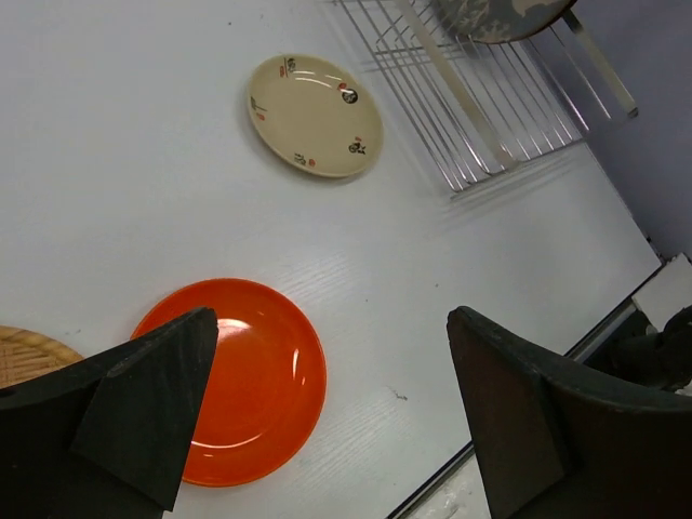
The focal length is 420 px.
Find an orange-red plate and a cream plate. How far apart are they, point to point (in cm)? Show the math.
Orange-red plate: at (267, 378), depth ≈ 33.5 cm
Cream plate: at (314, 114), depth ≈ 45.0 cm
Gap in the image plane ≈ 25.3 cm
Depth gap = 45.0 − 33.5 = 11.5 cm
Total distance = √(gap in the image plane² + depth gap²) = √(25.3² + 11.5²) = 27.8 cm
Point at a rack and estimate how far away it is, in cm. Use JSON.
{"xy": [544, 91], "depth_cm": 68.1}
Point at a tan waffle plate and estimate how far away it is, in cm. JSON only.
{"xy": [29, 354], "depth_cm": 26.7}
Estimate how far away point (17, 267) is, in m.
0.29
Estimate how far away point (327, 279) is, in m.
0.39
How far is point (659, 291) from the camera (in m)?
0.62
